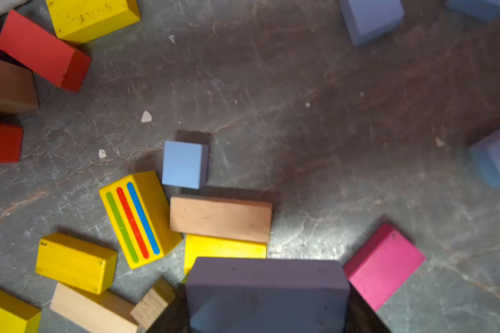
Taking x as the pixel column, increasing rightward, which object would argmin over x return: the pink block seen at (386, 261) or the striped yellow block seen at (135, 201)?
The striped yellow block.
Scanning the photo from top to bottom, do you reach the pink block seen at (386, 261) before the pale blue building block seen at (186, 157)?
No.
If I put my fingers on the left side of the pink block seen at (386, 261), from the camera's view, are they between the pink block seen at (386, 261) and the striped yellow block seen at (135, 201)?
Yes.
